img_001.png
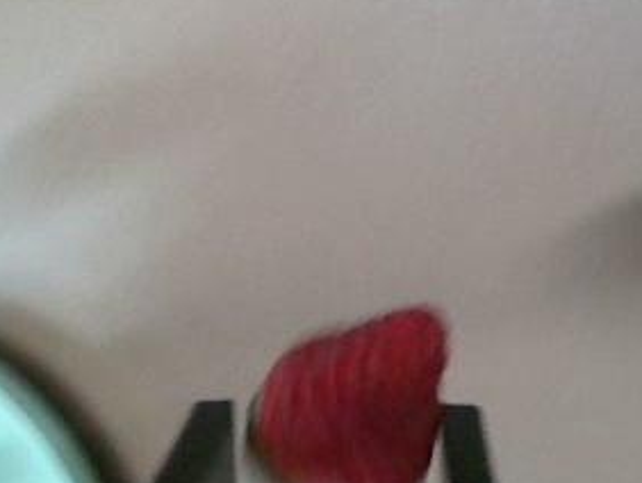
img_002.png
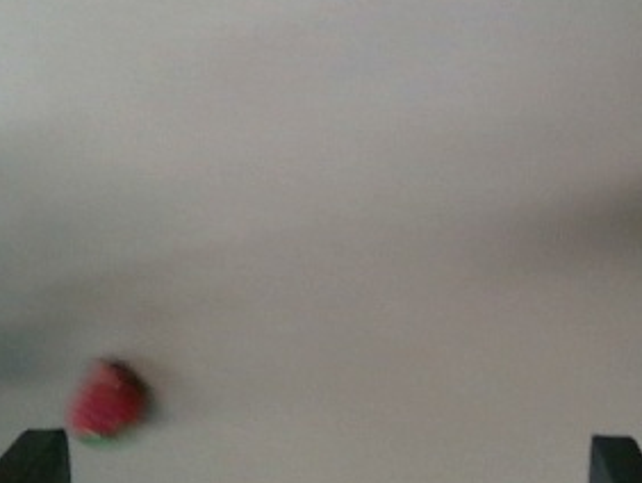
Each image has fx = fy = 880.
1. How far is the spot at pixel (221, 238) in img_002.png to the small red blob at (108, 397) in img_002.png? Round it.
10 cm
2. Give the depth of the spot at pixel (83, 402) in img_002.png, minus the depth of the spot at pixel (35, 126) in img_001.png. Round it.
6 cm
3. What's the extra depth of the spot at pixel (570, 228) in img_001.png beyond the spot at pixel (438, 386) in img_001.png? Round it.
10 cm
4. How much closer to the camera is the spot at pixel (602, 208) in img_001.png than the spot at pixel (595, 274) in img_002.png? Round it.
7 cm
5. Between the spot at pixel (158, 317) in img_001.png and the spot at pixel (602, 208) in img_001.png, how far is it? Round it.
20 cm
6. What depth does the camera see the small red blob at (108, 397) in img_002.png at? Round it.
42 cm
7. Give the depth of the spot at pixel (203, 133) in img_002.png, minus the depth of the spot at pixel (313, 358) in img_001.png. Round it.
21 cm
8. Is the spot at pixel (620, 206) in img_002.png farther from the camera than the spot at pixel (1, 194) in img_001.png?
no
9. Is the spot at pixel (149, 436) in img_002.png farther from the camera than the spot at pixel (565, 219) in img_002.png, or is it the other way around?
the spot at pixel (149, 436) in img_002.png
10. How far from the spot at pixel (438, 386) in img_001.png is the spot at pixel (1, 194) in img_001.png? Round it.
29 cm
